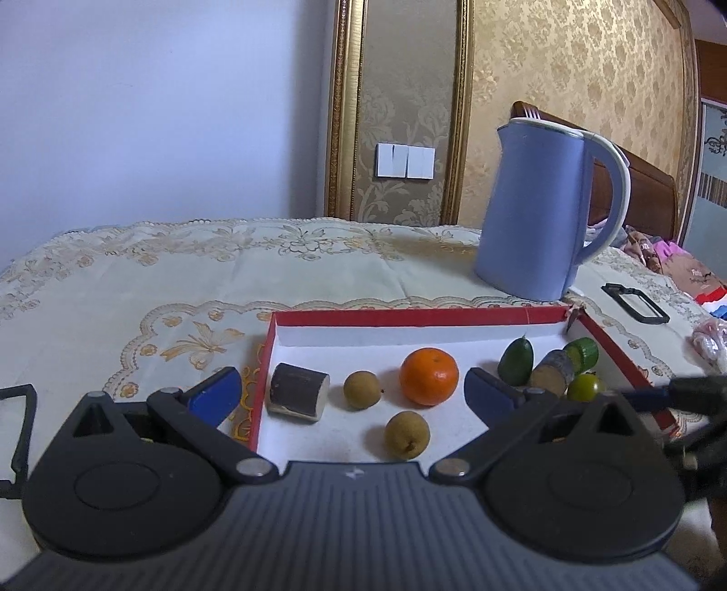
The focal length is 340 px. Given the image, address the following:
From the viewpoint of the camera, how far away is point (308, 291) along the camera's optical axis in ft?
1.257

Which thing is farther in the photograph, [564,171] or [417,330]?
[564,171]

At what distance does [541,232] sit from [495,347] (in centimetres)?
17.2

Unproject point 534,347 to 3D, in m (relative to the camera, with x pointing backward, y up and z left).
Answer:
(-0.304, -0.061, -0.183)

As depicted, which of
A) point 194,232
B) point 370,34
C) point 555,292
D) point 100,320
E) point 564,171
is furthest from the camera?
point 370,34

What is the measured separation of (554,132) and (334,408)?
1.260ft

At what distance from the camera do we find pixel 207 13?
59.6 centimetres

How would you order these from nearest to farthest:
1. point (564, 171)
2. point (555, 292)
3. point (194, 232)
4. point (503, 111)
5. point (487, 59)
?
point (564, 171), point (555, 292), point (194, 232), point (487, 59), point (503, 111)

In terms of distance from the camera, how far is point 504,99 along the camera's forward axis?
91.4 cm

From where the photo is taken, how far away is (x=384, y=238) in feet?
1.858

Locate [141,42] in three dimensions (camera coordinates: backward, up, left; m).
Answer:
(-0.570, 0.633, 0.548)

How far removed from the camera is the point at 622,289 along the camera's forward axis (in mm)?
445

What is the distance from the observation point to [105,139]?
651mm

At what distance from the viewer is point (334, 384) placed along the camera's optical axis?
25.2 cm

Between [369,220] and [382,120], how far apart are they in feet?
0.898

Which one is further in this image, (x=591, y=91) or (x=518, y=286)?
(x=591, y=91)

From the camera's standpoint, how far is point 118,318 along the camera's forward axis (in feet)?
0.989

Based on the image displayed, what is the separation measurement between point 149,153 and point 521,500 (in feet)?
3.137

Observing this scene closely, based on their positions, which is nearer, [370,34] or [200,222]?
[200,222]

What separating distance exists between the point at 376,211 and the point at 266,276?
0.560m

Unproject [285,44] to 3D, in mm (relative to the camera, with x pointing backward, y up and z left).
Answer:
(-704, 630, 178)

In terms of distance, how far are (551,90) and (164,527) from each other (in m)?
1.427

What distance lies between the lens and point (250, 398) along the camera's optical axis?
0.756 feet
